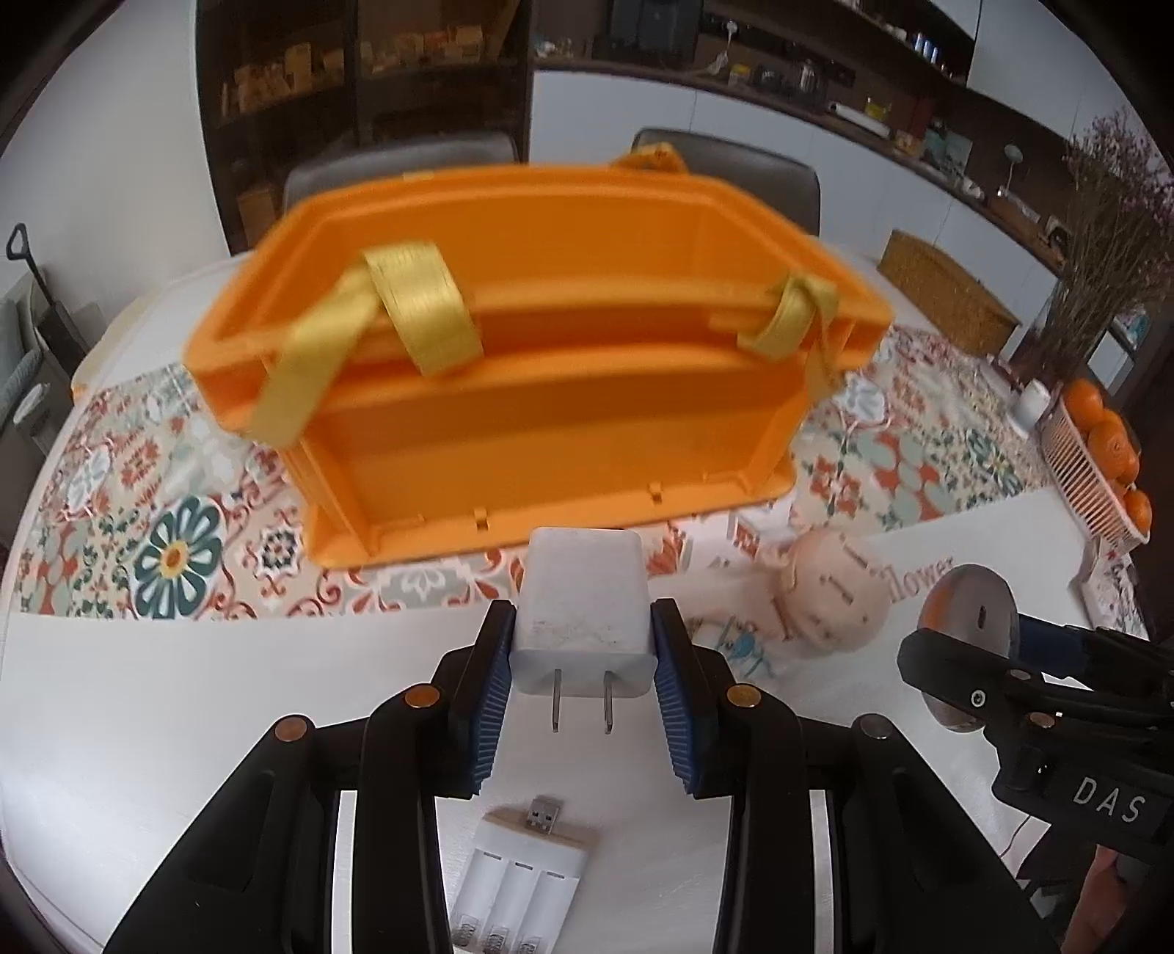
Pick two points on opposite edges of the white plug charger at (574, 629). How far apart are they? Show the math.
Physical size: about 3.5 cm
Edges: (514, 629), (650, 630)
Size in pixels = sqrt((650 - 514)^2 + (630 - 629)^2) = 136 px
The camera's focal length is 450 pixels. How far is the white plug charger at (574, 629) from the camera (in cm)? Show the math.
Distance from the camera = focal length * physical size / size in pixels = 450 * 3.5 / 136 = 11.6 cm
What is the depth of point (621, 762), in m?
0.178
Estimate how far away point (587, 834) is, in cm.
15.7
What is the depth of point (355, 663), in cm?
19.2
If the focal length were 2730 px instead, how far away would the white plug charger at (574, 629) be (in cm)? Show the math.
Distance from the camera = focal length * physical size / size in pixels = 2730 * 3.5 / 136 = 70.3 cm
